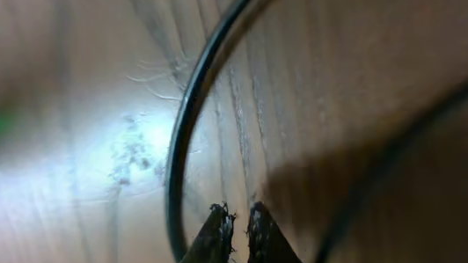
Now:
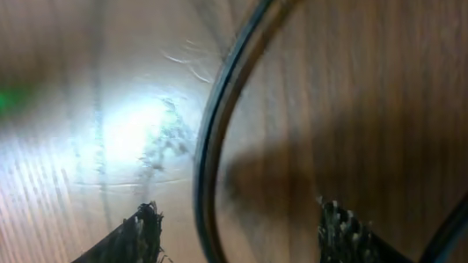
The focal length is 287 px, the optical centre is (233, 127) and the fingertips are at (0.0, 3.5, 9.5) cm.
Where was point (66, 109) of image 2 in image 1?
[38, 132]
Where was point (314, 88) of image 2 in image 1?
[260, 99]
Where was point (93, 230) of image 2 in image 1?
[68, 246]
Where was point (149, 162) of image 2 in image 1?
[117, 177]
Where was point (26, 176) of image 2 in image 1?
[5, 197]
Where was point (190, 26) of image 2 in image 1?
[144, 47]
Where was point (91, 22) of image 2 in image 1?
[53, 48]
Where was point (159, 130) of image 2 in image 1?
[123, 147]
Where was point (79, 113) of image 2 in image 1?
[50, 135]
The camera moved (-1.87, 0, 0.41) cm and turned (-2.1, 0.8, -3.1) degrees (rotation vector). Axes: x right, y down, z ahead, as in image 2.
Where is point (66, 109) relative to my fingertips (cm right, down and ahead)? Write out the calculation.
Match in image 1: (38, 132)
Lens distortion: small
Corrected for the turn = (38, 132) rotated by (2.1, -0.8, 3.1) degrees = (32, 111)
Shift in x = 32 − 66 = -34 px
Pixels from centre = 32 − 233 = -201 px
Depth = (focal length × move right − pixels from centre × move ahead) ÷ shift = (287 × (-1.87) − (-201) × 0.41) ÷ (-34) = (-536.69 − (-82.41)) ÷ (-34) = -454.28 ÷ (-34) = 13.4 cm
Right of the camera = (x − centre x) × depth ÷ focal length = (66 − 233) × 13.4 ÷ 287 = -7.8 cm
Down from the camera = (y − centre y) × depth ÷ focal length = (109 − 127) × 13.4 ÷ 287 = -0.8 cm
From the fingertips = (right, down, depth) − fingertips = (-7.8, -0.8, 13.4) − (0.0, 3.5, 9.5) = (-7.8, -4.3, 3.9) cm
If I closed now, would that point be between the fingertips? no
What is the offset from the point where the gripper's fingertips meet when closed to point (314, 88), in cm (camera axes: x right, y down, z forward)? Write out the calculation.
Match in image 1: (260, 99)
Lens distortion: small
Corrected for the turn = (260, 99) rotated by (2.1, -0.8, 3.1) degrees = (258, 90)
Shift in x = 258 − 314 = -56 px
Pixels from centre = 258 − 233 = 25 px
Depth = (focal length × move right − pixels from centre × move ahead) ÷ shift = (287 × (-1.87) − 25 × 0.41) ÷ (-56) = (-536.69 − 10.25) ÷ (-56) = -546.94 ÷ (-56) = 9.8 cm
Right of the camera = (x − centre x) × depth ÷ focal length = (314 − 233) × 9.8 ÷ 287 = 2.8 cm
Down from the camera = (y − centre y) × depth ÷ focal length = (88 − 127) × 9.8 ÷ 287 = -1.3 cm
From the fingertips = (right, down, depth) − fingertips = (2.8, -1.3, 9.8) − (0.0, 3.5, 9.5) = (2.8, -4.8, 0.3) cm
If I closed now, would that point be between the fingertips? no
